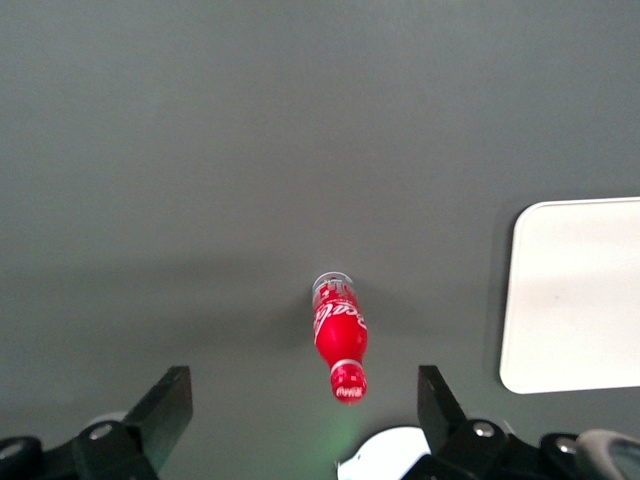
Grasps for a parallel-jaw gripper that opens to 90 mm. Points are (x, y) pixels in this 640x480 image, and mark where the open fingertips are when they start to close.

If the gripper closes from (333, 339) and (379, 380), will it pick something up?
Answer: Yes

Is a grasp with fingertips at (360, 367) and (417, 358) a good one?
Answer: No

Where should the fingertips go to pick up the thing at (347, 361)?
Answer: [[316, 366], [373, 356]]

